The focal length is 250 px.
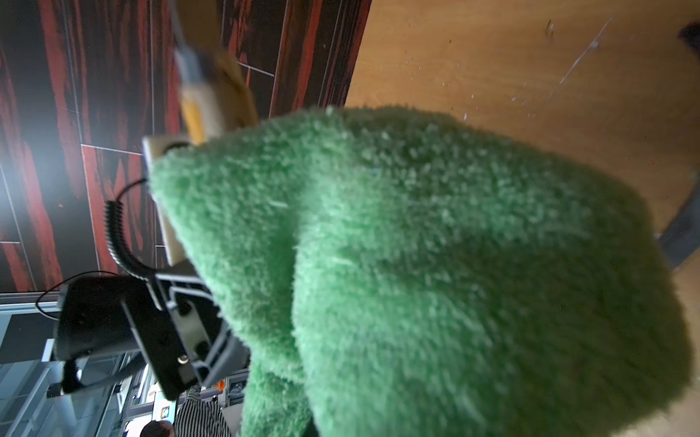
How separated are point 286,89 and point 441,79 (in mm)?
414

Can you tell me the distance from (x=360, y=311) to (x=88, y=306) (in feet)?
0.699

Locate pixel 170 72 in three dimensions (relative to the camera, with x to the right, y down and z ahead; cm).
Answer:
(-37.7, -27.6, 50.1)

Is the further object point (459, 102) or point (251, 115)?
point (459, 102)

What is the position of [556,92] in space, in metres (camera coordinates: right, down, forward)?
(0.173, -0.099, 0.209)

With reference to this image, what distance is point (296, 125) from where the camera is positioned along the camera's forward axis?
0.052 meters

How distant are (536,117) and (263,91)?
56.1 centimetres

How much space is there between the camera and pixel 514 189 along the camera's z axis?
0.047 metres

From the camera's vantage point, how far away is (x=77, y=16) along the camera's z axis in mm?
418

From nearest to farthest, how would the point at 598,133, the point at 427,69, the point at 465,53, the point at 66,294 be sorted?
the point at 66,294
the point at 598,133
the point at 465,53
the point at 427,69

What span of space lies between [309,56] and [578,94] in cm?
55.5

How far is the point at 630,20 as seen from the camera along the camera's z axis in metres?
0.173

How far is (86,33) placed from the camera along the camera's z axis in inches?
17.00

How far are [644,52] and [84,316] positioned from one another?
409 millimetres

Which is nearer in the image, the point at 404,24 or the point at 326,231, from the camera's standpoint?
the point at 326,231

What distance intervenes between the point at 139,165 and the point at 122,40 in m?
0.228

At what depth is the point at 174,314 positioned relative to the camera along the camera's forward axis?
0.124m

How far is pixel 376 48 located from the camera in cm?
47.4

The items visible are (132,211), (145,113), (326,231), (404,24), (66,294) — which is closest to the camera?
(326,231)

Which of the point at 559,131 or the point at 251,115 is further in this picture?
the point at 559,131

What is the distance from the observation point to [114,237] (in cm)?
17.0

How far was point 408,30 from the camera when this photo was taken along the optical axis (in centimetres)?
39.4

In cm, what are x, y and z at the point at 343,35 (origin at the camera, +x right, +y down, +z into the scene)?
(-2.5, -41.1, 59.6)
